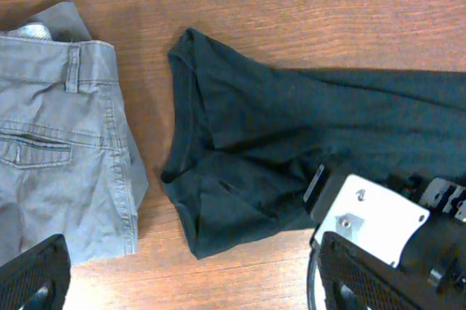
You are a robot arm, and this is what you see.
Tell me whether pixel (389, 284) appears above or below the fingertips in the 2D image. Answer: below
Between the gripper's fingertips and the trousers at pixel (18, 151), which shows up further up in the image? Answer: the trousers at pixel (18, 151)
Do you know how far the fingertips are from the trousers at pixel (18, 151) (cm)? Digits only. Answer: 27.0
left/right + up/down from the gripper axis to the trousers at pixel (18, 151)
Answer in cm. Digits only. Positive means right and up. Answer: (-17.6, -6.7)
